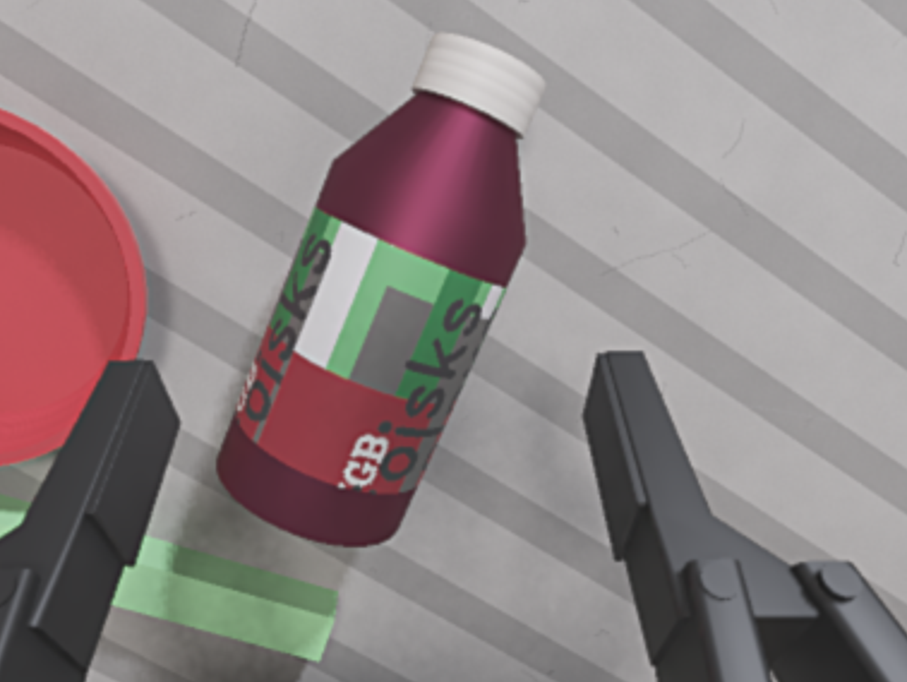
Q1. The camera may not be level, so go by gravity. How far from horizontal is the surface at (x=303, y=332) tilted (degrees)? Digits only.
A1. 40

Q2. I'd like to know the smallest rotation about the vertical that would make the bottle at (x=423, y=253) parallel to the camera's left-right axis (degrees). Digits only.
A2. 66

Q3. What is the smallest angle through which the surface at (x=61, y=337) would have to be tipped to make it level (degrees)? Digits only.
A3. 0

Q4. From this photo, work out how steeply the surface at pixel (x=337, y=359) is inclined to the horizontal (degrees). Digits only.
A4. 16

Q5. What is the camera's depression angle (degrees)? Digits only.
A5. 76

